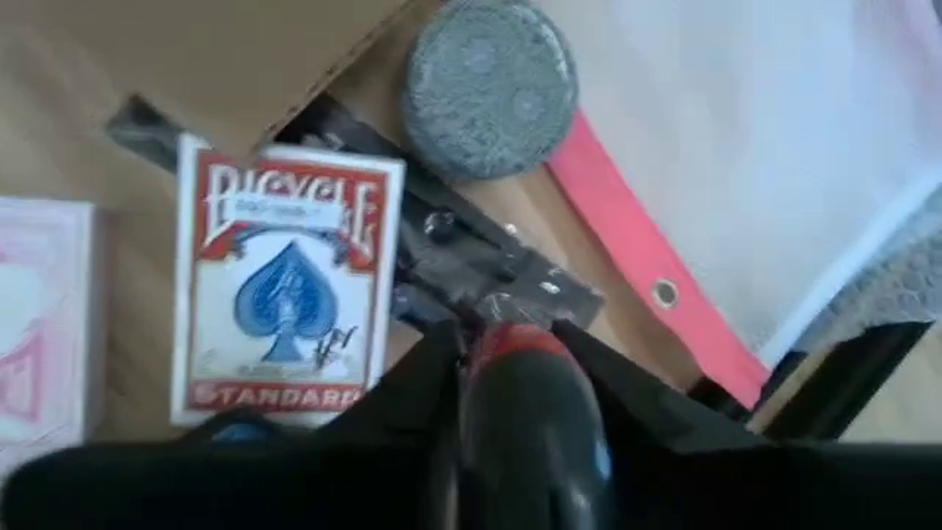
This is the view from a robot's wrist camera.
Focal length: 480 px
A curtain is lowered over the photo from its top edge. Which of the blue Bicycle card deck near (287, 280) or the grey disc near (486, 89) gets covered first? The grey disc.
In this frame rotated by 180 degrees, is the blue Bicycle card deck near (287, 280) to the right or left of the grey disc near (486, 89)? Right.
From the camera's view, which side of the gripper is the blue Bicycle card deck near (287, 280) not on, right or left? Right.
